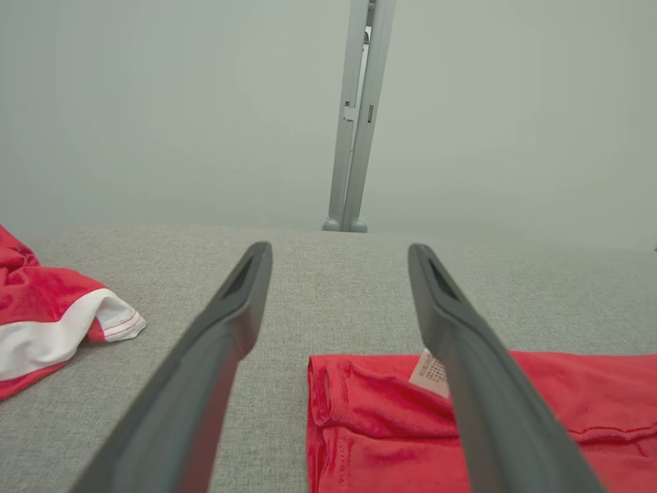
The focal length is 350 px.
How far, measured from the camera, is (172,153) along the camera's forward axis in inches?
26.98

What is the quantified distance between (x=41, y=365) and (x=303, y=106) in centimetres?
58.7

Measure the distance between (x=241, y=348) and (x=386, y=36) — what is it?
0.69 m

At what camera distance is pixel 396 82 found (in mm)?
668

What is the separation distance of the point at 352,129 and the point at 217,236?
1.333ft

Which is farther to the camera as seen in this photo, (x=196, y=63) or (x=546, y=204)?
(x=546, y=204)

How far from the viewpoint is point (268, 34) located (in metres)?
0.60

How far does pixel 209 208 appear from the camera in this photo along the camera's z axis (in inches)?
29.51

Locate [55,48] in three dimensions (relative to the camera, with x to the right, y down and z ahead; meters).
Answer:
(-0.475, -0.345, 0.569)

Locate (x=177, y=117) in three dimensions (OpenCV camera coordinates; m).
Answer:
(-0.292, -0.250, 0.653)

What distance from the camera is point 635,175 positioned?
2.782 feet

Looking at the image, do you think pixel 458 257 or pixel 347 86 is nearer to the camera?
pixel 458 257

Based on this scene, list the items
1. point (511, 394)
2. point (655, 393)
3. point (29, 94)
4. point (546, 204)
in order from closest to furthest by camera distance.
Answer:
point (511, 394), point (655, 393), point (29, 94), point (546, 204)

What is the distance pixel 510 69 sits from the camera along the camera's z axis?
68.1 centimetres

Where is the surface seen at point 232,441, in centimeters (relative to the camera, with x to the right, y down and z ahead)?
(-5.6, 11.5, 20.4)

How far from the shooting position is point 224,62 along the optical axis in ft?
2.02

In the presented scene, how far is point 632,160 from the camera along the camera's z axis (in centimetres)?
82.7

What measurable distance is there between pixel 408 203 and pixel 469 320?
0.75 metres

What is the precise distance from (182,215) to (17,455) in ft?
2.01

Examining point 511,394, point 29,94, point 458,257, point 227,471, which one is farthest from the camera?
point 29,94

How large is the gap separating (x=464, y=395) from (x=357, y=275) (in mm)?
296

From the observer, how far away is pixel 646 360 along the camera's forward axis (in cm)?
26.8

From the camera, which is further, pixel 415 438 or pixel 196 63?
pixel 196 63
